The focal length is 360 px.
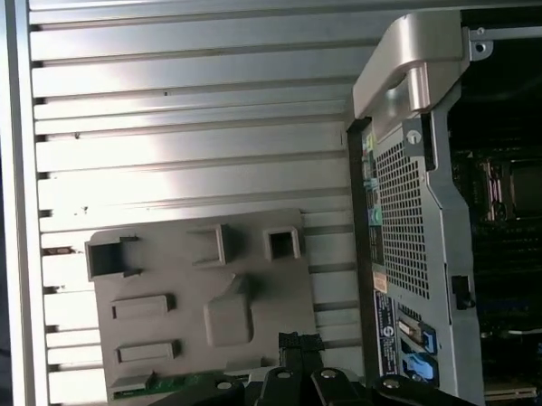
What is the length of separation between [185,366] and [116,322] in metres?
0.08

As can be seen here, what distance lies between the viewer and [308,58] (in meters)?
0.38

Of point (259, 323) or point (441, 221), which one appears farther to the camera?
point (259, 323)

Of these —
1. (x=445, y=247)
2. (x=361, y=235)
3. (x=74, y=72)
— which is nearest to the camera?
(x=445, y=247)

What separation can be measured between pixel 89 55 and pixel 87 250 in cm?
21.0

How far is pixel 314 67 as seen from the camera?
1.258 ft

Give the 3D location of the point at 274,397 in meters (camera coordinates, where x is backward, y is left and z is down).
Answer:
(-0.090, -0.001, 0.050)

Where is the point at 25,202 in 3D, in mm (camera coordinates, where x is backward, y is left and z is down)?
(-379, 259, -1)

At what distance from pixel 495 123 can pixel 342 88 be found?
0.16 metres

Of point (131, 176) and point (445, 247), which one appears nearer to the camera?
point (445, 247)

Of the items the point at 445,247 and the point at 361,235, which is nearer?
the point at 445,247

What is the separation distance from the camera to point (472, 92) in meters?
0.35

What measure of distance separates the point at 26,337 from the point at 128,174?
197 mm

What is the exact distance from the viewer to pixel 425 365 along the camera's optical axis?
0.23 metres

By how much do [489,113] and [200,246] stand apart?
1.069 ft

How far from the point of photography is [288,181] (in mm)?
376

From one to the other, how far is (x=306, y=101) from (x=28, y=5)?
1.031 feet

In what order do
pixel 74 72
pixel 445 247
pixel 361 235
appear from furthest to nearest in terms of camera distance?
pixel 74 72
pixel 361 235
pixel 445 247

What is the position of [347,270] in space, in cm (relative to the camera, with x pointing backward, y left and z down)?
(-37.1, -7.9, 7.1)

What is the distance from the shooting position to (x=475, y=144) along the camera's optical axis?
1.185 feet

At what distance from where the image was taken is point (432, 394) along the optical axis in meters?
0.09

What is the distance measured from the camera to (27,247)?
0.38 metres

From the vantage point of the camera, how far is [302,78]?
383 mm
